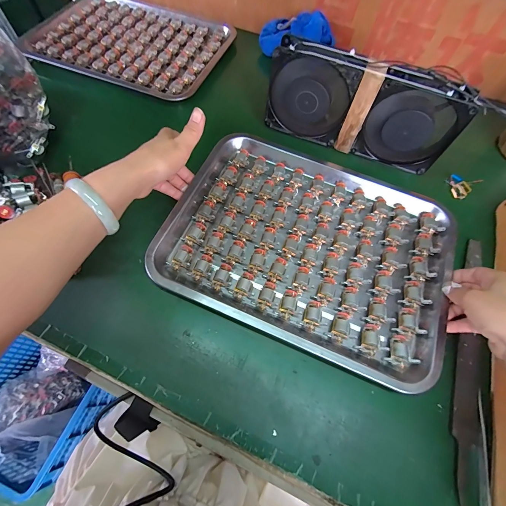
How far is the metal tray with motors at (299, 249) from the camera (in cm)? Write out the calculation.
Edge pixels: (153, 238), (443, 366)
True size ≈ 41.5 cm
Apparent size = sqrt((443 - 153)^2 + (366 - 238)^2) = 317 px
Focal length ≈ 280 px
Distance = focal length * true size / apparent size = 280 * 41.5 / 317 = 36.7 cm
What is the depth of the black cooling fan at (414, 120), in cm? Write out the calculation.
Edge pixels: (438, 79), (397, 167)
True size ≈ 13.8 cm
Apparent size = sqrt((438 - 397)^2 + (167 - 79)^2) = 97 px
Distance = focal length * true size / apparent size = 280 * 13.8 / 97 = 39.8 cm
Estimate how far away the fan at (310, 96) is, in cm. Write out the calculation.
Edge pixels: (325, 45), (295, 136)
True size ≈ 14.1 cm
Apparent size = sqrt((325 - 295)^2 + (136 - 45)^2) = 96 px
Distance = focal length * true size / apparent size = 280 * 14.1 / 96 = 41.1 cm
